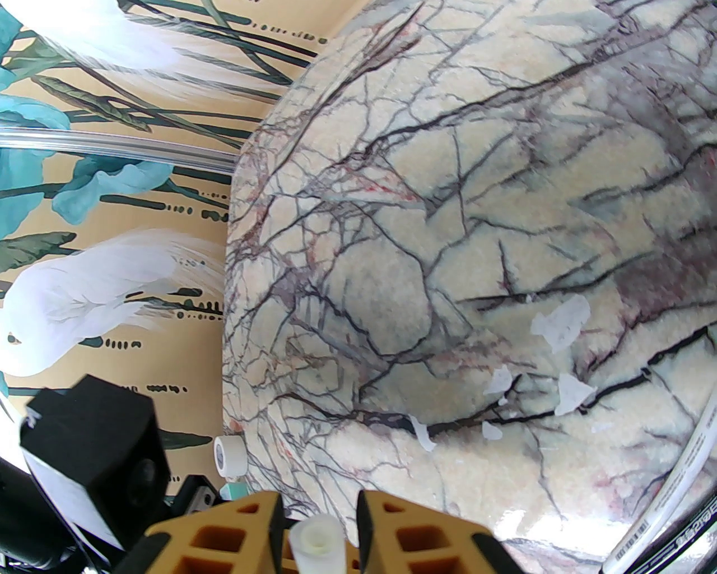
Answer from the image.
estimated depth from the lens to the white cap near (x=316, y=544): 3.5 inches.
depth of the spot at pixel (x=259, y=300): 20.1 inches.
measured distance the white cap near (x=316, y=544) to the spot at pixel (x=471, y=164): 8.7 inches.
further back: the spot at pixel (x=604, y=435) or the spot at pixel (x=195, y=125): The spot at pixel (x=195, y=125).
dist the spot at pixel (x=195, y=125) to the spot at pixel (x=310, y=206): 15.7 inches.
